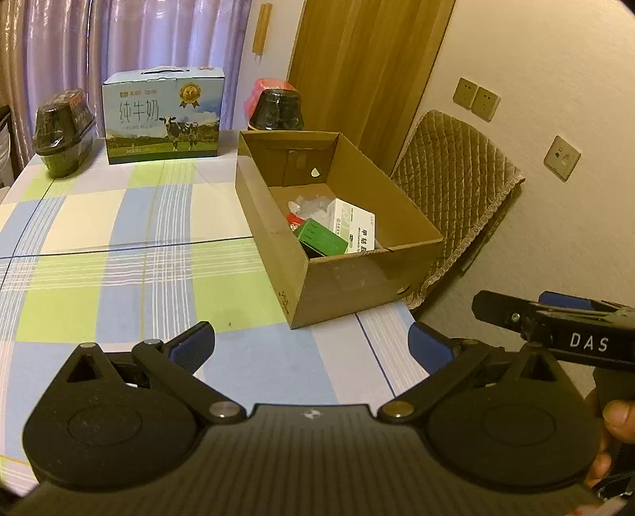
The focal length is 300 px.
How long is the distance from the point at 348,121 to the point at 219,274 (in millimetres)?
713

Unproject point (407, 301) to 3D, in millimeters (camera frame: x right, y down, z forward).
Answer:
(314, 159, 938)

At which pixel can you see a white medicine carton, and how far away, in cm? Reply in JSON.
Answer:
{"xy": [353, 224], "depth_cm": 42.4}

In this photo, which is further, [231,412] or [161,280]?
[161,280]

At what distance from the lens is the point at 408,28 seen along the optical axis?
0.70 m

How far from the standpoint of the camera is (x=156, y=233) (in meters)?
0.45

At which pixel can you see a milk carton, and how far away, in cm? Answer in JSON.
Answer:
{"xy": [163, 117], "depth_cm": 53.6}

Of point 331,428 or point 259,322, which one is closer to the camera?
point 331,428

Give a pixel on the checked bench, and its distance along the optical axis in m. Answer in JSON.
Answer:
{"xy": [119, 238], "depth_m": 0.421}

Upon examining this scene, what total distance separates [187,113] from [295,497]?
0.67m

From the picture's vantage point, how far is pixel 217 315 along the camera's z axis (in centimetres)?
37.5

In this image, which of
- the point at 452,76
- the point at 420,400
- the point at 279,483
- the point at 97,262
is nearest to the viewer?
the point at 279,483

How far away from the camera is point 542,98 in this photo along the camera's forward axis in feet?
1.70

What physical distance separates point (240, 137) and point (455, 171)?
0.63 m

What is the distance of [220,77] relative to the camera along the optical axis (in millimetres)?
522

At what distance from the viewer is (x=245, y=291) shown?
41.6 centimetres

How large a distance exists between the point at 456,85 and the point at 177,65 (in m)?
1.27

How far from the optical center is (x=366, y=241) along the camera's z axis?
0.43 m

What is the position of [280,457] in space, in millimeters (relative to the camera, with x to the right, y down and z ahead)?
(-6, 38, 46)

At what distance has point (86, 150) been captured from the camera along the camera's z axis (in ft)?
1.76

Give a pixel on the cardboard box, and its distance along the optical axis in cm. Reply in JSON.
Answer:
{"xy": [337, 238], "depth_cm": 33.6}
